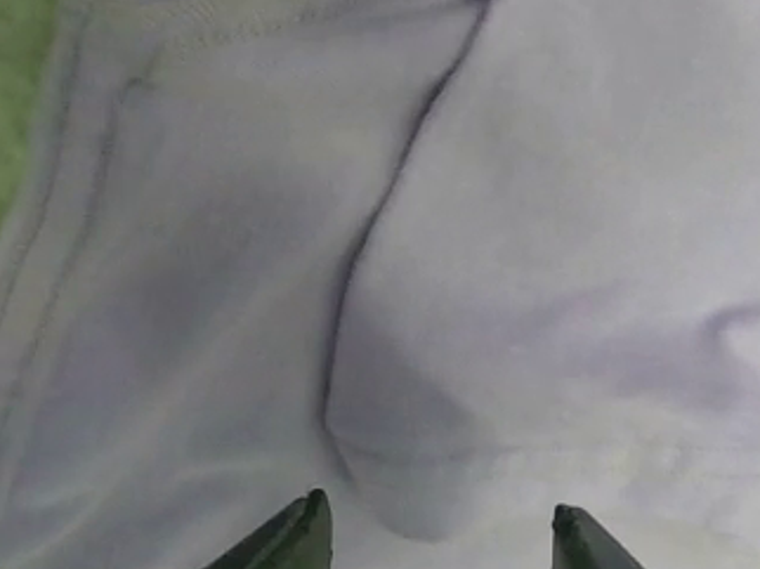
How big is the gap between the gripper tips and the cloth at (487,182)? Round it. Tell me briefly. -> 6 centimetres, roughly.
